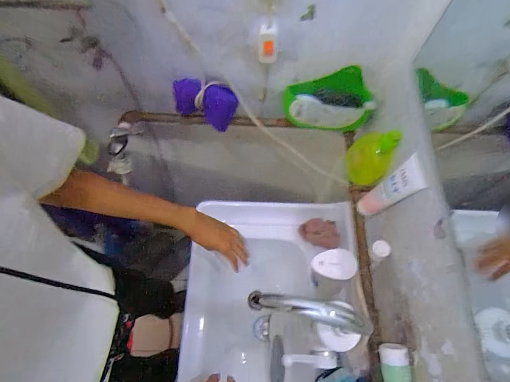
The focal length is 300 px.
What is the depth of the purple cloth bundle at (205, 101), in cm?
66.5
